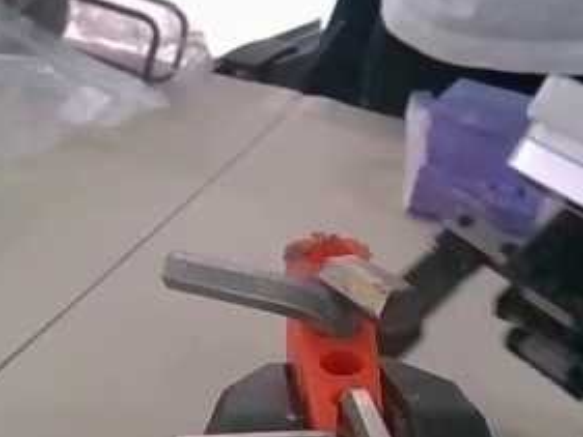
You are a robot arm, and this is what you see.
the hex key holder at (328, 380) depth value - 8.6 centimetres
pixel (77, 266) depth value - 43.6 centimetres
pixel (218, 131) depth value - 66.1 centimetres
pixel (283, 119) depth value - 71.7 centimetres
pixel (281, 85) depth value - 84.0 centimetres
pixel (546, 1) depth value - 66.6 centimetres
